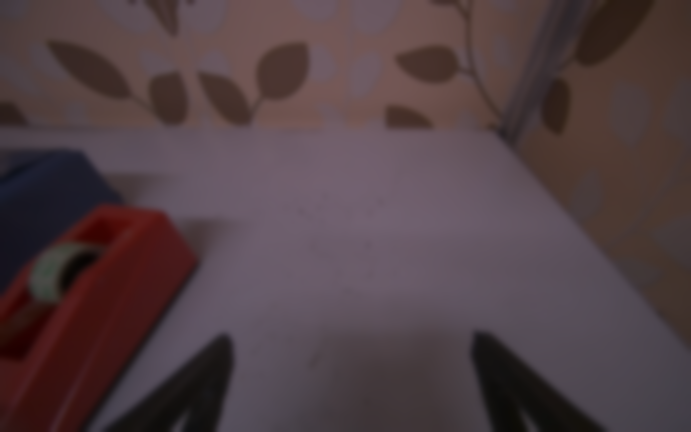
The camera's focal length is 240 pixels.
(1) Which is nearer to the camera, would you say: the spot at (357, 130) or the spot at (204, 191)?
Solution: the spot at (204, 191)
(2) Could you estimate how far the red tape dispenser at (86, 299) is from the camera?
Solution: 0.148 meters
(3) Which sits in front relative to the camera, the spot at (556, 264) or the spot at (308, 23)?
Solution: the spot at (556, 264)
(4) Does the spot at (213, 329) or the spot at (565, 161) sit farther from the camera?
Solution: the spot at (565, 161)
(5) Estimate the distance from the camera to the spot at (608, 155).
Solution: 0.276 meters
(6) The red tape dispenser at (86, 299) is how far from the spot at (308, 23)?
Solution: 0.420 meters
